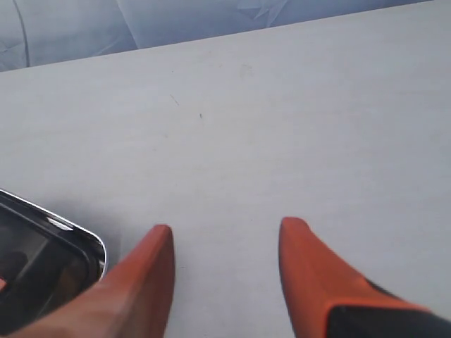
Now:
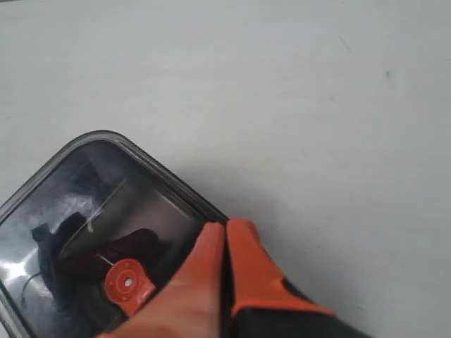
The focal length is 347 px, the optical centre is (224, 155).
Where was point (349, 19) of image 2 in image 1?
[176, 85]
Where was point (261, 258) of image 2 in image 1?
on the gripper
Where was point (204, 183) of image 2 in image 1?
[72, 212]
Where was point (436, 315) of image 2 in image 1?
[230, 261]
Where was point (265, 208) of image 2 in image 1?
[120, 220]
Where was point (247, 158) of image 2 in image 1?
[106, 188]
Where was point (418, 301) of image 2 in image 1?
[219, 255]
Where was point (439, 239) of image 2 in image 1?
[231, 215]
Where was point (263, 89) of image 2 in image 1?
[117, 138]
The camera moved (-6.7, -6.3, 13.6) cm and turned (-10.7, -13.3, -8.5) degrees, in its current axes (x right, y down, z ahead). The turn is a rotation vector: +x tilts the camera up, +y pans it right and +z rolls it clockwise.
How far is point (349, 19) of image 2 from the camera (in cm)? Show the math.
Same point in image 1: (176, 85)
Lens distortion: small
Corrected for the turn = (176, 85) rotated by (10.7, 13.3, 8.5) degrees = (273, 14)
Disparity in x = 273 − 349 = -76 px
Pixels from centre = 273 − 224 = 49 px
Depth = (focal length × move right − pixels from centre × move ahead) / disparity = (347 × (-6.7) − 49 × 13.6) / (-76) = (-2324.9 − 666.4) / (-76) = -2991.3 / (-76) = 39.4 cm
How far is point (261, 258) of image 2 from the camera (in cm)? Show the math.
Same point in image 1: it moves with the camera, so can't triangulate
Depth ≈ 9.0 cm
